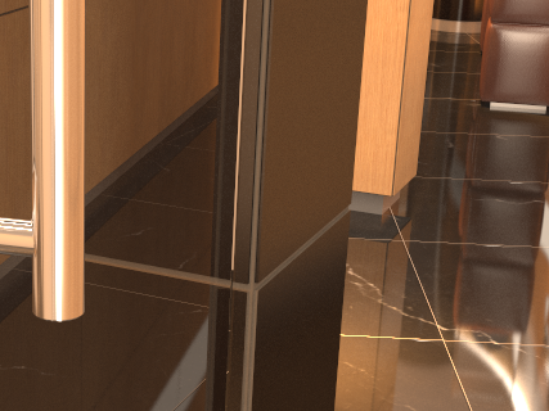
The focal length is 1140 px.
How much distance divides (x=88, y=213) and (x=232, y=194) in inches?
21.2

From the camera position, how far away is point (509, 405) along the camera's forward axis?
3.24 meters

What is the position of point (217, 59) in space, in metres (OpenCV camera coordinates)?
(-0.06, -0.15, 1.16)

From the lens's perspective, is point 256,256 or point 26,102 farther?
point 256,256

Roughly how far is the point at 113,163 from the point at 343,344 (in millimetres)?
2803

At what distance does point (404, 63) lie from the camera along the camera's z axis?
15.4 feet

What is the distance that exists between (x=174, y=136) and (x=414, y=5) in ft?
12.5

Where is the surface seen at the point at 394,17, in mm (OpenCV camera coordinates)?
(473, -752, 4658)

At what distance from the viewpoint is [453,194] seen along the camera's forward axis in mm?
5313

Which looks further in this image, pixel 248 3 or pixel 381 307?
pixel 381 307

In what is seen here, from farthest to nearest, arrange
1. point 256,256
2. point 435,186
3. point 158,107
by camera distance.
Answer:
point 435,186 → point 256,256 → point 158,107

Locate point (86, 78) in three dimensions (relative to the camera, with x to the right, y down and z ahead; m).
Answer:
(-0.12, -0.08, 0.75)

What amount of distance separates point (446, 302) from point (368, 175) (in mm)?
1013

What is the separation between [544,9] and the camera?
7.07 meters

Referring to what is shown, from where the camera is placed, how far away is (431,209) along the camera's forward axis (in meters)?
5.05

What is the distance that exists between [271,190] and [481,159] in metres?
4.72

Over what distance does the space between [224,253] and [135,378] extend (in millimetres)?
365

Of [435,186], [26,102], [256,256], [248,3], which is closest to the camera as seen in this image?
[26,102]

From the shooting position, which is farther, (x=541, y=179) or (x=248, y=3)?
(x=541, y=179)

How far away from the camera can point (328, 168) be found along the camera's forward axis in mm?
1590

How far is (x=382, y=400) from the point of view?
3215 millimetres

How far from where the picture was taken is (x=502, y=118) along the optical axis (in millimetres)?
6985

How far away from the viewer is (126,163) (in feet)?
2.83
